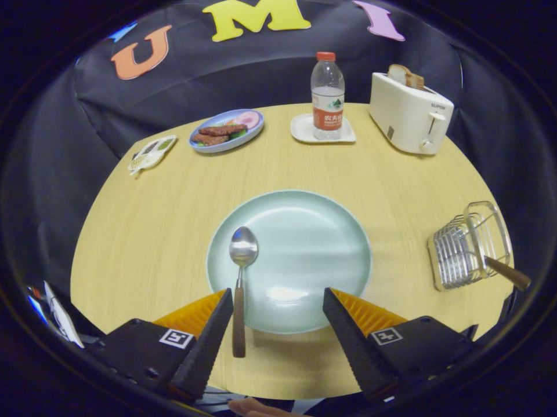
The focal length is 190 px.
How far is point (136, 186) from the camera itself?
39.2cm

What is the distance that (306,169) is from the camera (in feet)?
1.078

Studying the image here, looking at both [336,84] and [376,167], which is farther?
[376,167]

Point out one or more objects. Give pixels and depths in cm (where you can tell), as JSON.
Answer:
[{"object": "wooden-handled utensil", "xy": [507, 273]}, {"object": "plate", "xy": [308, 243], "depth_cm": 23.7}]

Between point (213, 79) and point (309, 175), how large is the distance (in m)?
0.572

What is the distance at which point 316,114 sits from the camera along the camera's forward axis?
31.8 centimetres

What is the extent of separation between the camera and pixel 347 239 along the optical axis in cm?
22.8

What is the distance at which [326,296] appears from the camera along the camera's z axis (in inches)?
5.29

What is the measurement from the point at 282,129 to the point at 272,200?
10.28 inches

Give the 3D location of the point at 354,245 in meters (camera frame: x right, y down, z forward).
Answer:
(0.096, 0.054, 0.218)

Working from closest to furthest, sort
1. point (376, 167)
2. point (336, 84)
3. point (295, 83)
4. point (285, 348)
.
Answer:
point (285, 348) → point (336, 84) → point (376, 167) → point (295, 83)

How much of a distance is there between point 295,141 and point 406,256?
0.332 m

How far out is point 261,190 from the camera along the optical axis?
0.313m

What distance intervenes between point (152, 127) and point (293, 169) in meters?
0.732

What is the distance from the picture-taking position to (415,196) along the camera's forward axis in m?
0.257

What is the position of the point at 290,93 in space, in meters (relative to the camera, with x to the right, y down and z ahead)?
(0.044, -0.475, 0.546)

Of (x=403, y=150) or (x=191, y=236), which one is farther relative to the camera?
(x=403, y=150)

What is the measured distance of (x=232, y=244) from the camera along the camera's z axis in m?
0.246
